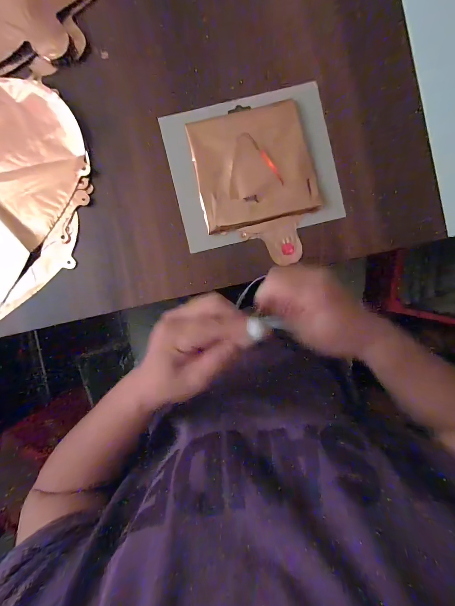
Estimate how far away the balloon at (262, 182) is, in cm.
30.9
